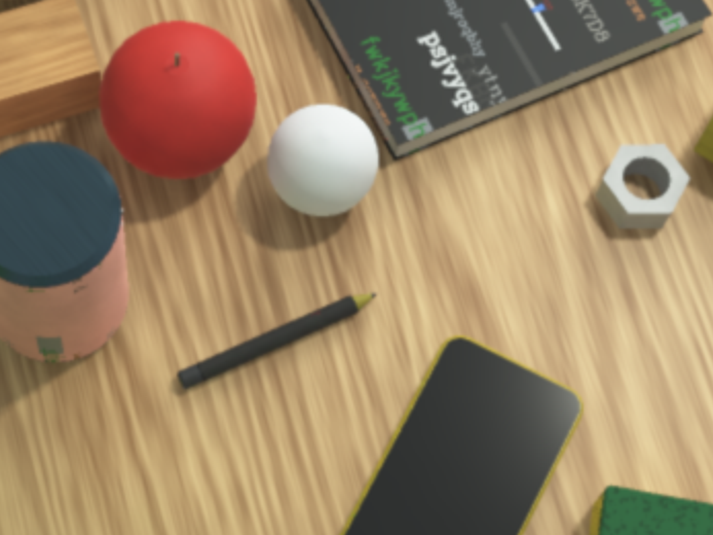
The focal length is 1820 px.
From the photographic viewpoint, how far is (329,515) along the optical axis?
0.898 m

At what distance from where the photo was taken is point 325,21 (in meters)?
0.998

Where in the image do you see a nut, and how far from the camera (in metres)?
[646,165], 0.974 metres

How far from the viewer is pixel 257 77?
0.988 meters

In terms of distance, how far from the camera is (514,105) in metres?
0.990

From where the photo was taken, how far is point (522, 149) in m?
0.984

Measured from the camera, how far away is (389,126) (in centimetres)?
96.1

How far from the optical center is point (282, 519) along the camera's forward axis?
895 millimetres

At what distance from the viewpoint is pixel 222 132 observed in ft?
2.991
